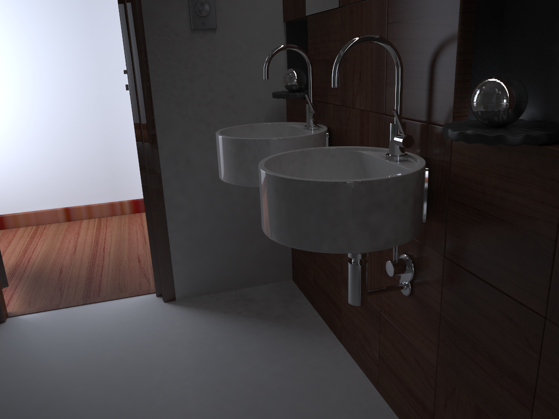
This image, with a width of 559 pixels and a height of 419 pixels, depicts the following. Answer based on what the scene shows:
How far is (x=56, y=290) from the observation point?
99.8 inches

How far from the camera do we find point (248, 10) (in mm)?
2107

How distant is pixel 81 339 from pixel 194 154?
0.95 meters

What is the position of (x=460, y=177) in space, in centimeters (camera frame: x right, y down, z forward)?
(41, -7, 110)

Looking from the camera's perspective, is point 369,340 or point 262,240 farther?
point 262,240

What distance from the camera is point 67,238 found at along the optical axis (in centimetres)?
330

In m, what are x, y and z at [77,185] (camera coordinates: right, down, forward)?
(-1.51, -0.18, 3.61)

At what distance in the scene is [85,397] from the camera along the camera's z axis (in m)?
1.72

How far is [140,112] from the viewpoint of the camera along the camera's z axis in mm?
2093

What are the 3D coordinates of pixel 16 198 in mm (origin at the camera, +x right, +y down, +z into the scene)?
(-1911, -81, 3513)

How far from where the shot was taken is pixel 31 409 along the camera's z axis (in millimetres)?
1667

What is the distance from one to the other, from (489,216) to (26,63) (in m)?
3.30

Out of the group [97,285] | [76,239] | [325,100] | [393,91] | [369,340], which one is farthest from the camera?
[76,239]

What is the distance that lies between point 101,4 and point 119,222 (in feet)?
5.01

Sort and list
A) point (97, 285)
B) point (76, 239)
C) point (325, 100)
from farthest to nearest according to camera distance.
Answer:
1. point (76, 239)
2. point (97, 285)
3. point (325, 100)

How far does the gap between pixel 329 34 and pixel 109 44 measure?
2.27 meters

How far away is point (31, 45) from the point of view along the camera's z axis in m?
3.27

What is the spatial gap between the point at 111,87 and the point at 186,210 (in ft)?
5.56

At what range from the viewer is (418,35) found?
119 centimetres

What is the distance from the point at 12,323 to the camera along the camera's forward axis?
2234 millimetres

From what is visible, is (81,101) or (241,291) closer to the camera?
(241,291)

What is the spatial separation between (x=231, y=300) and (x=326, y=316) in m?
0.51

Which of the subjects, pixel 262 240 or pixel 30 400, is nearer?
pixel 30 400
